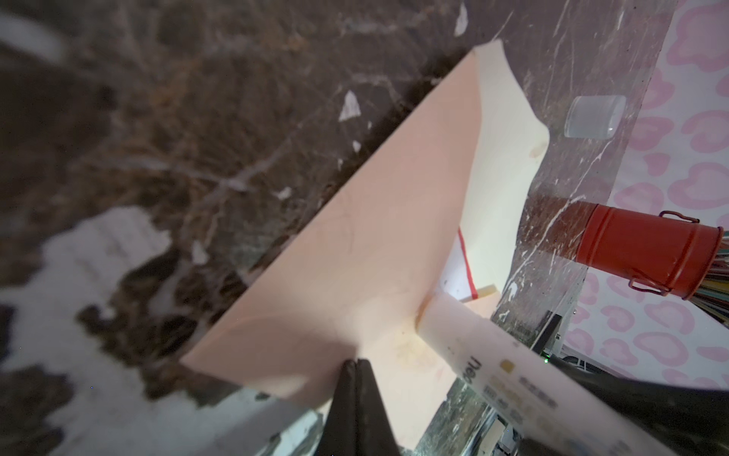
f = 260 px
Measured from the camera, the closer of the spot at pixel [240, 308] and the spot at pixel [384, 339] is the spot at pixel [240, 308].
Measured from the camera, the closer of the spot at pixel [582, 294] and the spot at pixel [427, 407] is the spot at pixel [427, 407].
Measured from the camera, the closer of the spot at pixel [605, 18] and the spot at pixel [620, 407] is the spot at pixel [620, 407].
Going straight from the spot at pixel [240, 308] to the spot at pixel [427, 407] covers 5.8 inches.
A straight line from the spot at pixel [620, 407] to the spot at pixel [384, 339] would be 3.0 inches long.
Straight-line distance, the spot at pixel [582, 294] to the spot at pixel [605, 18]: 24.5 inches.
